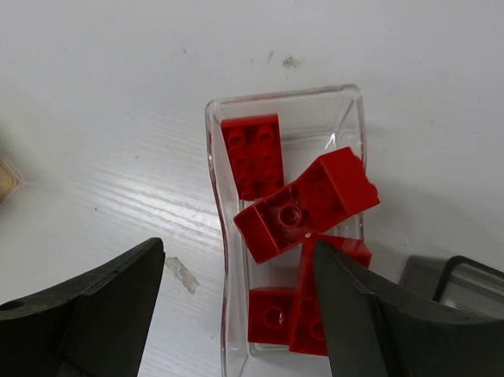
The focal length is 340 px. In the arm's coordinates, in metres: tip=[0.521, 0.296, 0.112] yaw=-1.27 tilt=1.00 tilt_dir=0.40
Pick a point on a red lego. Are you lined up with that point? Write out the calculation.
Red lego: pixel (252, 138)
Where the gripper would land if lowered straight down: (251, 246)
Gap right in the picture ≈ 0.003 m
Gap up in the picture ≈ 0.060 m
Picture right, in the arm's axes = (cos(yaw), sin(yaw)) = (cos(-1.27), sin(-1.27)) = (0.296, -0.955)
Picture up, in the arm's axes = (-sin(yaw), cos(yaw)) = (0.955, 0.296)
Move = gap right * picture right + gap up * picture up = 0.003 * (0.296, -0.955) + 0.060 * (0.955, 0.296) = (0.058, 0.015) m
New position = tip + move = (0.521, 0.296) + (0.058, 0.015) = (0.579, 0.311) m
Distance to move = sqrt(0.058^2 + 0.015^2) = 0.060 m
Lined up (within 0.02 m)? 0.060 >= 0.02, so no
